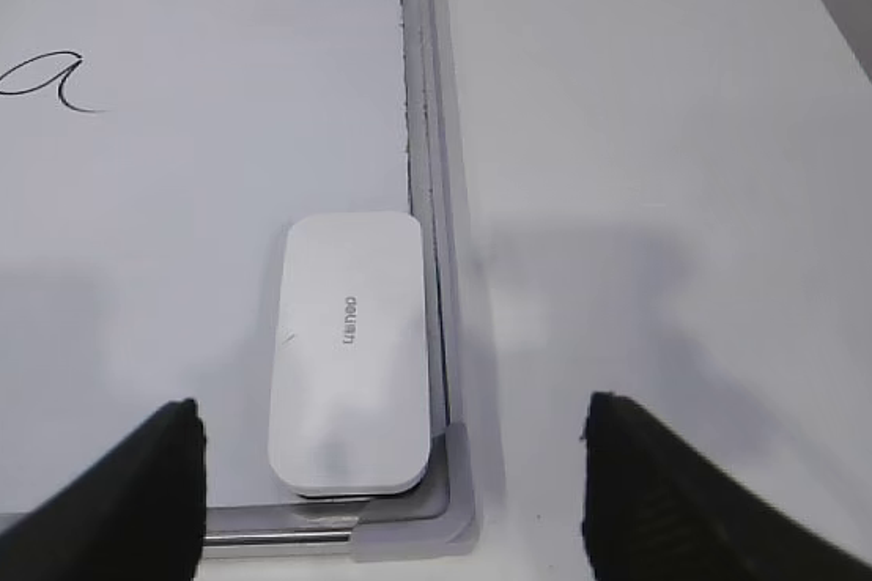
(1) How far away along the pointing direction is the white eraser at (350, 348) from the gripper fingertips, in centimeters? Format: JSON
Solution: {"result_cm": 17.3}
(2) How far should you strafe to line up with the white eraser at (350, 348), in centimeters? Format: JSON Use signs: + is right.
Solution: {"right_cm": -1.4}
